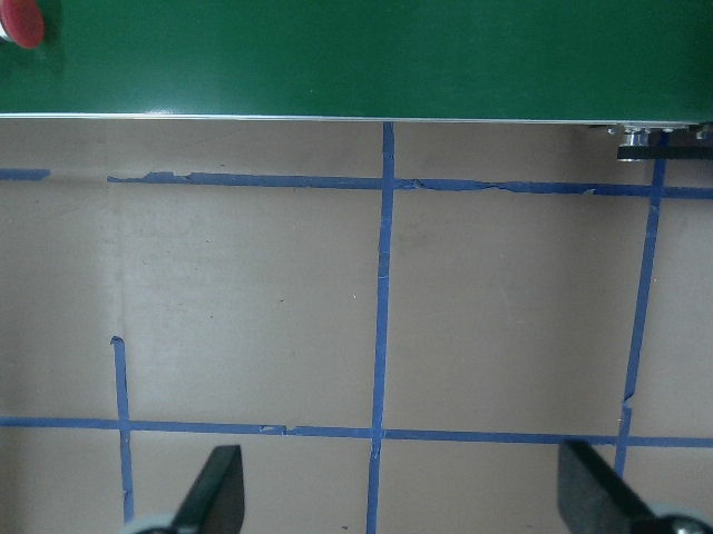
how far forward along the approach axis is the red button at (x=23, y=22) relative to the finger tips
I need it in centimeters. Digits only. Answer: 21.9
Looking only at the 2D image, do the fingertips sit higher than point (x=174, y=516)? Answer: yes
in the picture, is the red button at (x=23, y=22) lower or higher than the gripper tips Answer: higher
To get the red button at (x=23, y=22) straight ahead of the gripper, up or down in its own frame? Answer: up
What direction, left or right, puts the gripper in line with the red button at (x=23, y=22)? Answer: left
